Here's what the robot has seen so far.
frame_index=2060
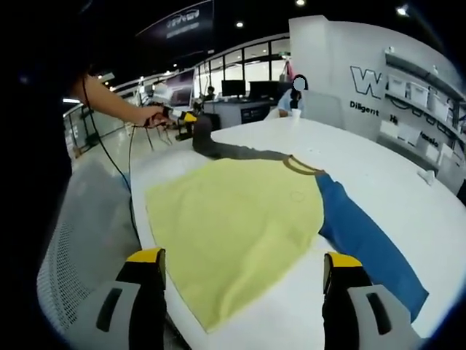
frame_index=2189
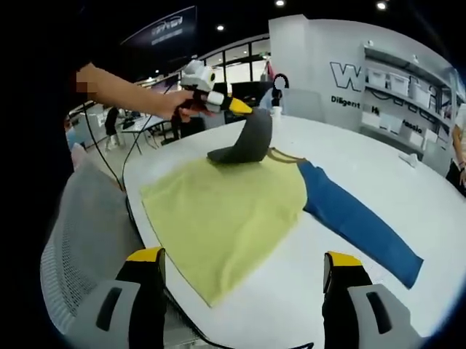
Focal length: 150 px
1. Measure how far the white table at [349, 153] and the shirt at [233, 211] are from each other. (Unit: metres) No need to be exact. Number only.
0.53
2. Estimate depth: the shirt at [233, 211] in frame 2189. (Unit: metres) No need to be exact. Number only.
0.29
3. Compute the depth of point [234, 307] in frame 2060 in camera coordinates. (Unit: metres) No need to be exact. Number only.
0.15
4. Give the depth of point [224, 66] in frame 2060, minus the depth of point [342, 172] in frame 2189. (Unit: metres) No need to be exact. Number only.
3.74
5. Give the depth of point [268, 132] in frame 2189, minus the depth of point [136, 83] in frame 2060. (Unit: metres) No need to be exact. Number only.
-3.84
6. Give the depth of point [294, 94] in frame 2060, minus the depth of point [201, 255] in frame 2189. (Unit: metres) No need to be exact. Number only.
1.61
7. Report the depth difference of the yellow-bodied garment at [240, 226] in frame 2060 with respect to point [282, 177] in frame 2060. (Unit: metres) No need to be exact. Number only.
-0.12
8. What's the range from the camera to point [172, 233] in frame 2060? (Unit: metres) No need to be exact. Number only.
0.25
